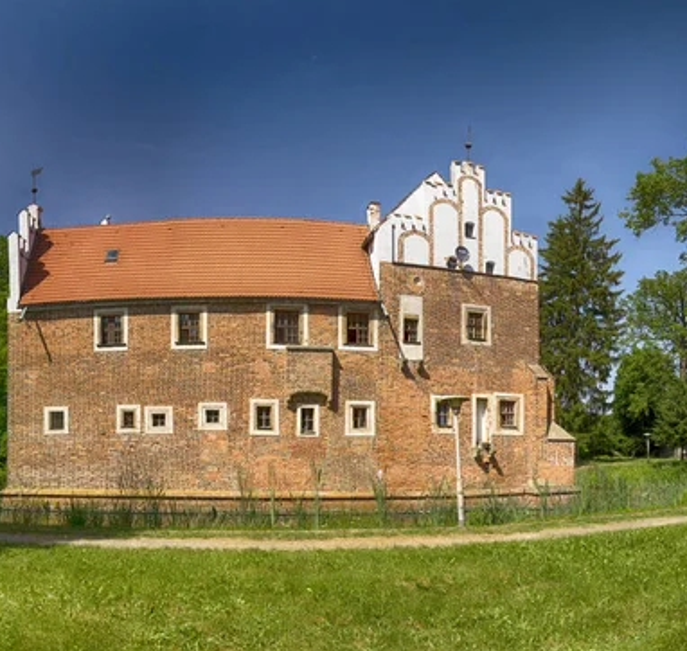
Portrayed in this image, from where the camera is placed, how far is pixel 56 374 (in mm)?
25169

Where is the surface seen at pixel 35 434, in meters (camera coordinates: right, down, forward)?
(-10.61, 3.74, 25.06)

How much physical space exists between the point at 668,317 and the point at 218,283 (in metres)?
34.8

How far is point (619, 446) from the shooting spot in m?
56.1

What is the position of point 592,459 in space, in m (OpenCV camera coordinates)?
(17.40, 9.41, 52.86)

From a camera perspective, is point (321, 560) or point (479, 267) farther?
point (479, 267)

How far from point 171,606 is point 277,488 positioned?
15.7 metres

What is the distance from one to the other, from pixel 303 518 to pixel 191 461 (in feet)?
25.3

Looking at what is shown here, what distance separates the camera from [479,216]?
27.6 m

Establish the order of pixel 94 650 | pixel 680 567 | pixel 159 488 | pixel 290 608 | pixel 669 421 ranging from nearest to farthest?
pixel 94 650 → pixel 290 608 → pixel 680 567 → pixel 159 488 → pixel 669 421

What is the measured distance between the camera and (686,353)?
4721 cm

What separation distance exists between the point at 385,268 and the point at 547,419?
8.21 metres

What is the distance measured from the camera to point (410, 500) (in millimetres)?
24719

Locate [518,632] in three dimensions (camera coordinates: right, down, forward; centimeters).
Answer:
(184, 324, 790)

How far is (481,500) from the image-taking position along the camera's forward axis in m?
25.5

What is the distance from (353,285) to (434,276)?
297 cm

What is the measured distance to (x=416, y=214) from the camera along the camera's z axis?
87.1 feet

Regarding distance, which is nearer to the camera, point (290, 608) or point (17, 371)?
point (290, 608)

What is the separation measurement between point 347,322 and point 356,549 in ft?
45.3

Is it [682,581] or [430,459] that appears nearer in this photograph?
[682,581]

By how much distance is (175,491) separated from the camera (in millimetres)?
23742

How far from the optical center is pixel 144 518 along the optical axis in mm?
18682

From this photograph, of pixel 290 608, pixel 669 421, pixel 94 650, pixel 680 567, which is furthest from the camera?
pixel 669 421
